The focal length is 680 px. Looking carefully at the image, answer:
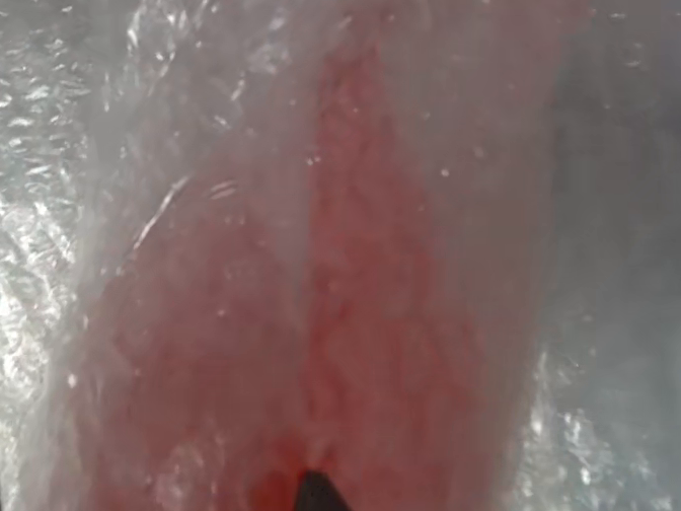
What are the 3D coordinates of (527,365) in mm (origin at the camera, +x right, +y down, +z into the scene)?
(46, 25, 210)

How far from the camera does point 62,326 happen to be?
18.1cm

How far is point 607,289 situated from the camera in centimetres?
21.1

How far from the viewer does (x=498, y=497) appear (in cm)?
21.3

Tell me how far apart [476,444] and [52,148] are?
137mm

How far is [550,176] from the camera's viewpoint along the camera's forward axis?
0.20 metres

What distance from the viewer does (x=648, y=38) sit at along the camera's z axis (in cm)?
20.3

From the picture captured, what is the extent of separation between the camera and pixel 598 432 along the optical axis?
21.7cm

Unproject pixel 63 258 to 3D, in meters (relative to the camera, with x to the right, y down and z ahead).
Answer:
(-0.076, 0.002, 0.179)

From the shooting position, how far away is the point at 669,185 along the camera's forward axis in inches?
8.28

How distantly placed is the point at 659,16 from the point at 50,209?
0.559 feet

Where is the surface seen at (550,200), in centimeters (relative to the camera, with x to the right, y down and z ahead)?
(5.3, -1.6, 20.5)

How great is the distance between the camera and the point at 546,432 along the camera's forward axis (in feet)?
0.70

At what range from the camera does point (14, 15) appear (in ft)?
0.55
